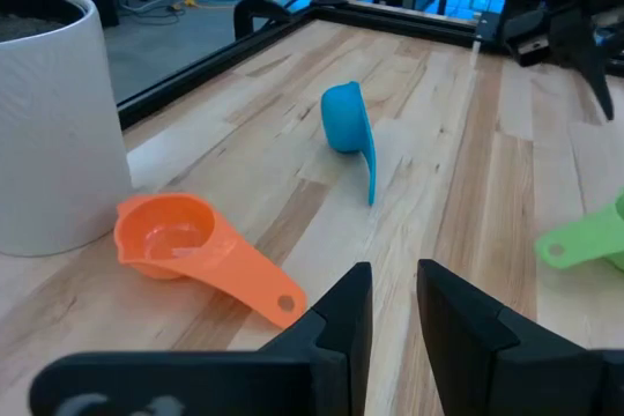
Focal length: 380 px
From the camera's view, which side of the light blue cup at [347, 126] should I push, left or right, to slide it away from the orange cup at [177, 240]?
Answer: Left
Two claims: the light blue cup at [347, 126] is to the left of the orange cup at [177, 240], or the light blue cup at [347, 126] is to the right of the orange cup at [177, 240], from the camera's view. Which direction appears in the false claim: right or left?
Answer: Left
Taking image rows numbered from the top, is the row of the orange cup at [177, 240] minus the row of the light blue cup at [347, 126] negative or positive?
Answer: Positive
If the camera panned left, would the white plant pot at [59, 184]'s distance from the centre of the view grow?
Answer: No
